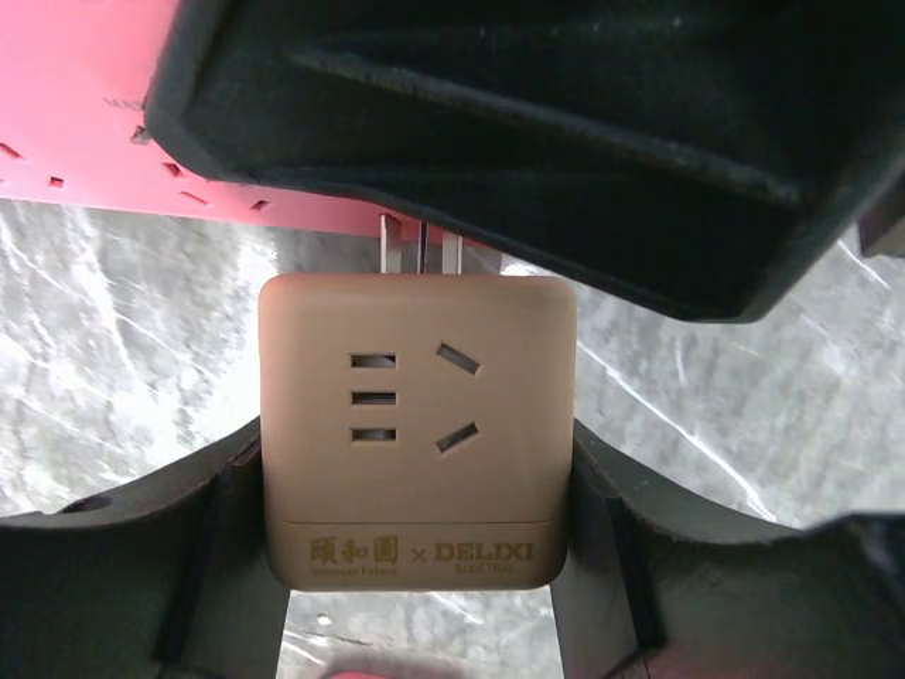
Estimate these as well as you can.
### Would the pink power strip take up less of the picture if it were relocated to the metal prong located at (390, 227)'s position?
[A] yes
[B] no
A

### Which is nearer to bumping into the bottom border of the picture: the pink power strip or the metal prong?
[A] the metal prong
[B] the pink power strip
A

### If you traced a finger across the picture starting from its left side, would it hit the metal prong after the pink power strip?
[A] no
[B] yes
B

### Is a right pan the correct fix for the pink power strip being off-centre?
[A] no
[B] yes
A

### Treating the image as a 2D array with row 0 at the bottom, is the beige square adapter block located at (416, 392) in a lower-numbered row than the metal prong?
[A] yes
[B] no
A

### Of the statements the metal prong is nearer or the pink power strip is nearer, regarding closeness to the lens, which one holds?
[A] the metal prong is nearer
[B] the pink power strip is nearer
B

